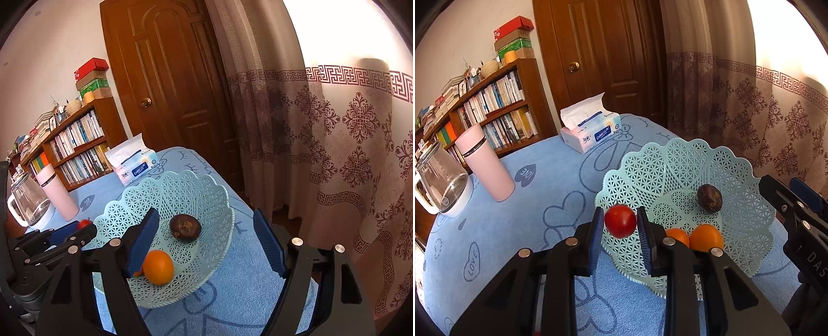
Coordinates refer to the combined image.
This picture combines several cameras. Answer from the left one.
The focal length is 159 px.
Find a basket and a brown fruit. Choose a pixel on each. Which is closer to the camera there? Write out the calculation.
Basket: pixel (212, 188), depth: about 21.8 cm
Brown fruit: pixel (185, 227), depth: about 19.5 cm
Compare the depths: 19.5 < 21.8
Closer: brown fruit
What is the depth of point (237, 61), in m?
0.603
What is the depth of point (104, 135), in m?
0.935
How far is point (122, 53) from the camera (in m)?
0.826
